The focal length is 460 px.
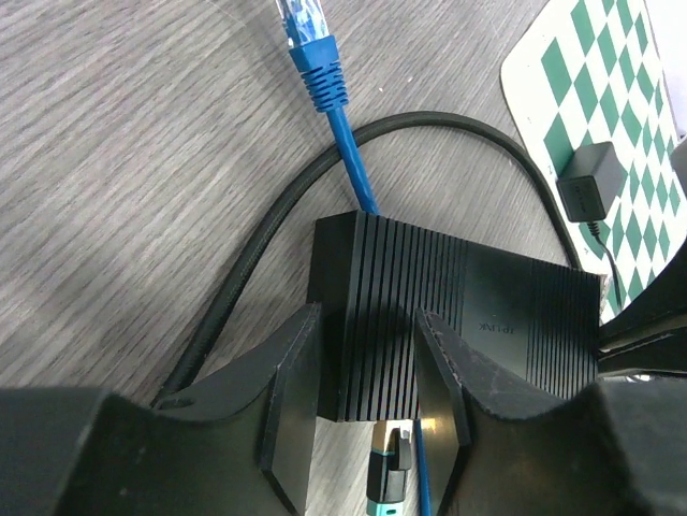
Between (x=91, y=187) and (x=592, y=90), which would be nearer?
(x=91, y=187)

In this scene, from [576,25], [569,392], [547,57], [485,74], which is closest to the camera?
[569,392]

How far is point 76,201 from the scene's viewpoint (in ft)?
0.397

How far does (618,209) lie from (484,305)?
0.914 feet

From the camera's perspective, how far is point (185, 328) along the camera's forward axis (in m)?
0.137

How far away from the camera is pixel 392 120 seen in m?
0.193

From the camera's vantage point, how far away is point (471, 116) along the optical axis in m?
0.241

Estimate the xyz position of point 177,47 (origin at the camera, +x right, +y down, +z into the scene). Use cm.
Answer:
(-4.8, -6.2, 13.9)

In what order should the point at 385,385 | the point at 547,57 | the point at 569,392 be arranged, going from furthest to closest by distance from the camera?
the point at 547,57, the point at 569,392, the point at 385,385

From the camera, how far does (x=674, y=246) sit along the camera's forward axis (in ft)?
1.658

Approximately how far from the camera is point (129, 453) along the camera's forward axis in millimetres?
40

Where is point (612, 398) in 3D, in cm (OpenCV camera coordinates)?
(2.0, 1.0, 3.3)

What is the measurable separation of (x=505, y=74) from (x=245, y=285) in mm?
206

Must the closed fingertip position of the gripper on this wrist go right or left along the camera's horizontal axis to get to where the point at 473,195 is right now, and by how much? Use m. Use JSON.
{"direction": "right", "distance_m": 0.061}

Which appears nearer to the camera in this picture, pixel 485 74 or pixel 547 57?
pixel 485 74

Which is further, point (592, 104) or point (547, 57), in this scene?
point (592, 104)

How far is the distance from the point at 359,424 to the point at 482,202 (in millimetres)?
133

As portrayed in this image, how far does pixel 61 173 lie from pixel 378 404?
0.109 m

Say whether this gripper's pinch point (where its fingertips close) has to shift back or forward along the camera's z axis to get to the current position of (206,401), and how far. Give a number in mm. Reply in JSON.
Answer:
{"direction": "back", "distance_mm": 75}

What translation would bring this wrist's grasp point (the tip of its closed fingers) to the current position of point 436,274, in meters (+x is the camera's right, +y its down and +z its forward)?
(0.025, -0.013, 0.013)

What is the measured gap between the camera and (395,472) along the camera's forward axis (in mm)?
157

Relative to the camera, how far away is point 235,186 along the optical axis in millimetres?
150

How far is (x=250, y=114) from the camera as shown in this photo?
0.155 meters

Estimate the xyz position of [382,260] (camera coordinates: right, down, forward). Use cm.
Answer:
(1.3, 0.1, 15.2)

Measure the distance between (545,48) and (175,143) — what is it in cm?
26.8

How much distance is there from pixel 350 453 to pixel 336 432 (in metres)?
0.012

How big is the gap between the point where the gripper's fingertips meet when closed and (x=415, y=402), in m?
0.035
